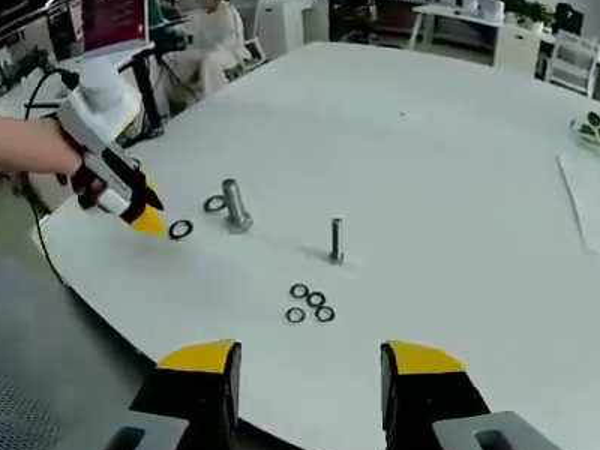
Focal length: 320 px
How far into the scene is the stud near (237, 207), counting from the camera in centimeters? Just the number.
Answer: 37.6
